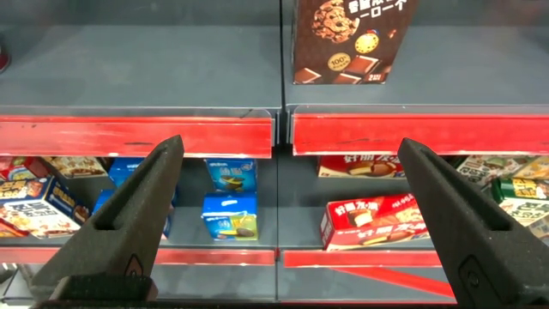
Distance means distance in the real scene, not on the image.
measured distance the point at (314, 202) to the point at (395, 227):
188 mm
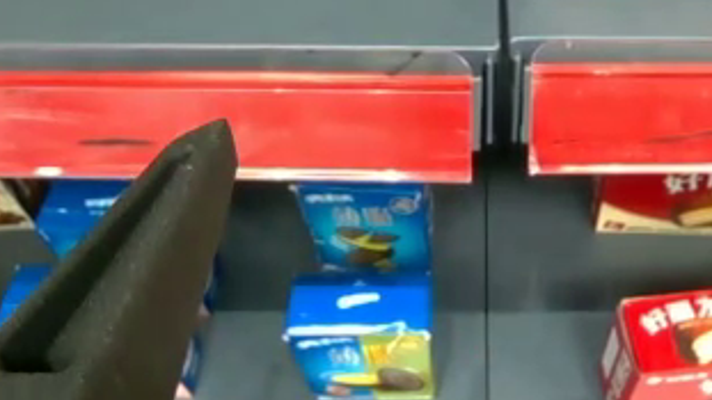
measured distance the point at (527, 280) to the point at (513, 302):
25 mm
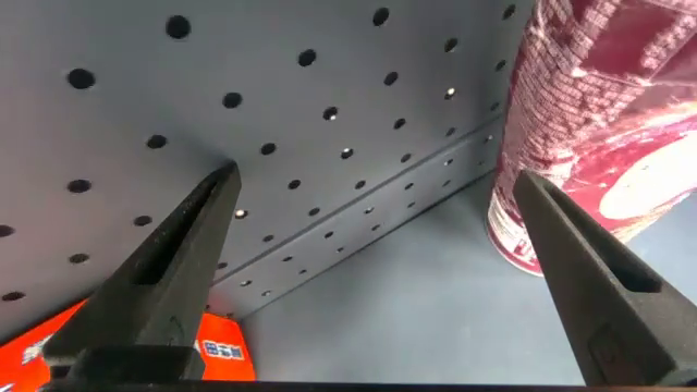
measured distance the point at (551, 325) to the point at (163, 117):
201 mm
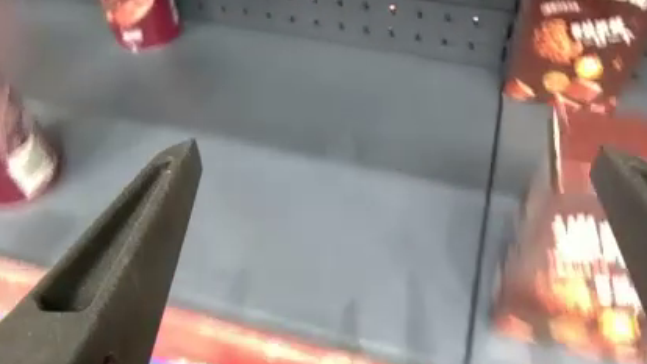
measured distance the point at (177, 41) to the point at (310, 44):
134 mm
